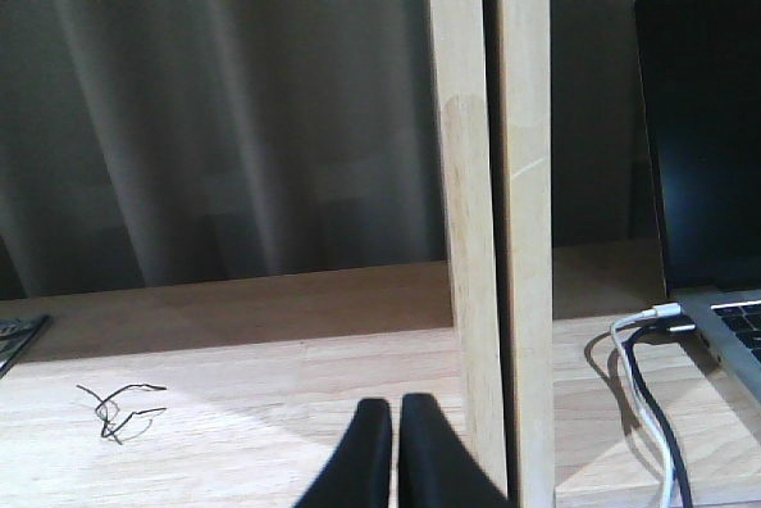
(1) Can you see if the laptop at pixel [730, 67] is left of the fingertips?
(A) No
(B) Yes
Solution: (A)
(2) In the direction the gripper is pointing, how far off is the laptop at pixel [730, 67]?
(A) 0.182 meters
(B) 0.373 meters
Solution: (B)
